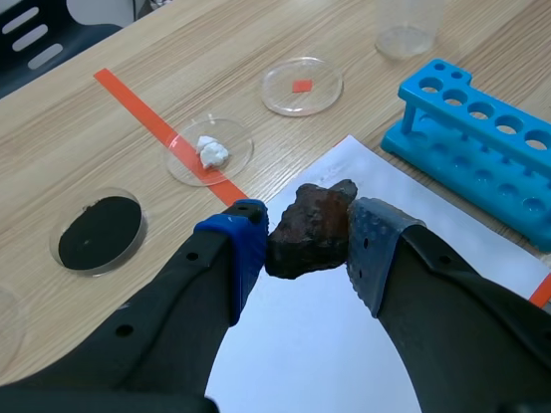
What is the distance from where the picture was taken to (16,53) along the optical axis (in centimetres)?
101.4

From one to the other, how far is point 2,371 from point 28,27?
3.366ft

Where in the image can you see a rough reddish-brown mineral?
(311, 240)

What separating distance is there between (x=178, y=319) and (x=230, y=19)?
0.531 meters

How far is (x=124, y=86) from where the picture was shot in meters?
0.483

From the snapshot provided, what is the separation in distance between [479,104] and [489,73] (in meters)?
0.150

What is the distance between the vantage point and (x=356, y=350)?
27.3 cm

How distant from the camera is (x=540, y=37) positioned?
1.426 feet

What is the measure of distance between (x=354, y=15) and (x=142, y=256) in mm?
395

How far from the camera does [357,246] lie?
0.142 metres

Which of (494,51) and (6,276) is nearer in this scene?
(6,276)

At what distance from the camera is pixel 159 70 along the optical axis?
49.2 cm

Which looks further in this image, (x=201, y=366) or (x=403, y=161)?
(x=403, y=161)

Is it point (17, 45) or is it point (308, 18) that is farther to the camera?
point (17, 45)

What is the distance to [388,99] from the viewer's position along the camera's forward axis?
1.351 feet

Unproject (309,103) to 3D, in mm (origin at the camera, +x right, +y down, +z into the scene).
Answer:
(36, -109, 420)

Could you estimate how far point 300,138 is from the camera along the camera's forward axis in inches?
15.59

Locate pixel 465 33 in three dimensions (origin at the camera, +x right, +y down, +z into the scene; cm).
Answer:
(21.9, -20.0, 45.6)
